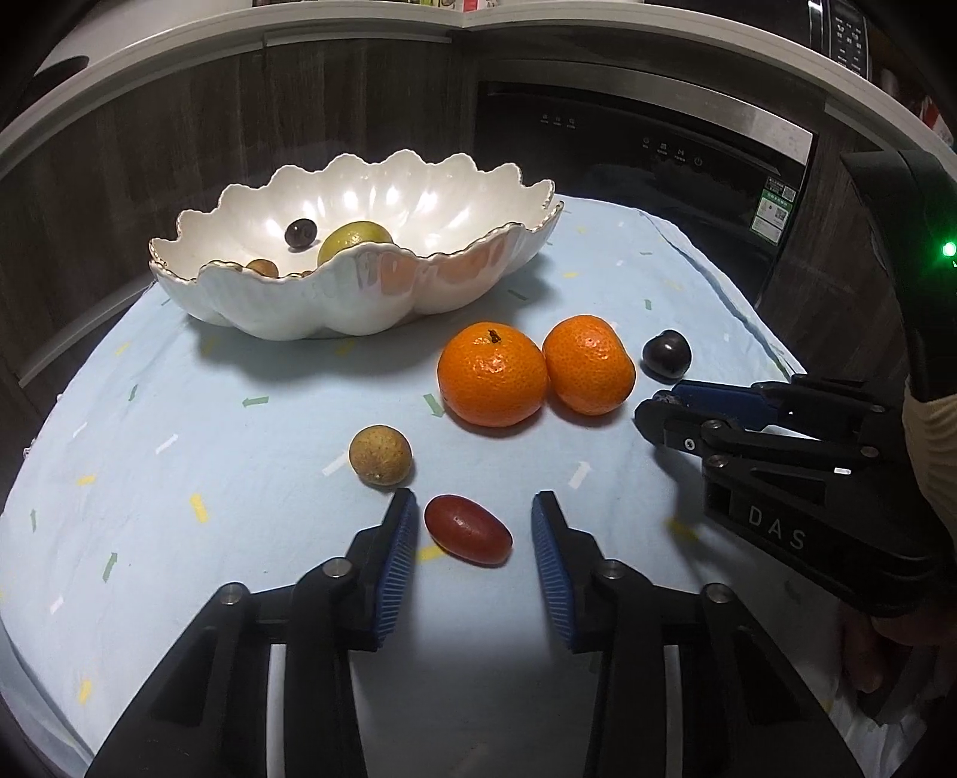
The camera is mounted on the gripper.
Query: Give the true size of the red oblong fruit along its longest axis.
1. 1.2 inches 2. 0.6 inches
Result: 1
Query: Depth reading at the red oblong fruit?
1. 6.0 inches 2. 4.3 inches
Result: 2
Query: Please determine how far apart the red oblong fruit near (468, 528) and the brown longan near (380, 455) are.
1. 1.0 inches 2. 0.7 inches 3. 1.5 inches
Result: 3
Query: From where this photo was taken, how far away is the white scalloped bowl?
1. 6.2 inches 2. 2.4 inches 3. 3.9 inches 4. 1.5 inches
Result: 1
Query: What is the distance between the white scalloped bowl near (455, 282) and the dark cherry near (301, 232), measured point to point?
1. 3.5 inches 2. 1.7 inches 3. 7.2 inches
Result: 3
